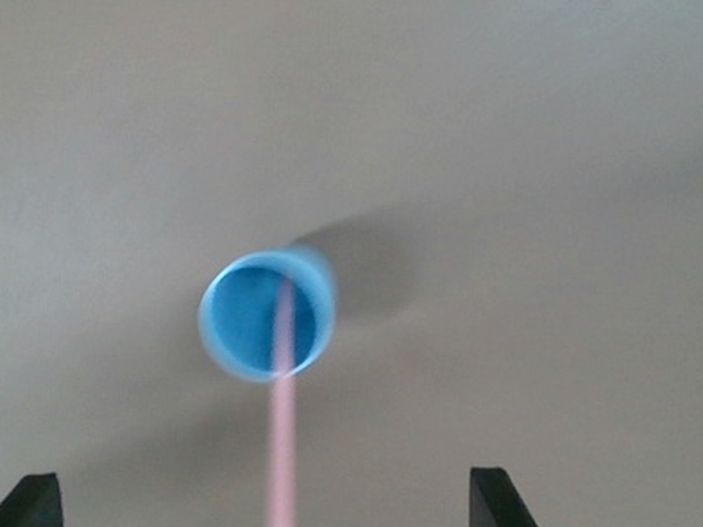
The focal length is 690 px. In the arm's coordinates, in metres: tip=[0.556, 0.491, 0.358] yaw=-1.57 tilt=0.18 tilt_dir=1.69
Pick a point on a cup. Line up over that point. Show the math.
Cup: at (267, 318)
Going straight down, the gripper lands at: (382, 244)
Error right in the picture ~ -0.079 m
Error up in the picture ~ -0.048 m
Picture right, in the arm's axes = (cos(yaw), sin(yaw)) = (cos(-1.57), sin(-1.57)) = (0.001, -1.000)
Picture up, in the arm's axes = (-sin(yaw), cos(yaw)) = (1.000, 0.001)
Move = error right * picture right + error up * picture up = -0.079 * (0.001, -1.000) + (-0.048) * (1.000, 0.001) = (-0.048, 0.079) m
Target = tip + move = (0.556, 0.491) + (-0.048, 0.079) = (0.508, 0.570) m
Distance to move = sqrt((-0.048)**2 + 0.079**2) = 0.092 m
Already lined up (within 0.02 m)? 0.092 >= 0.02, so no
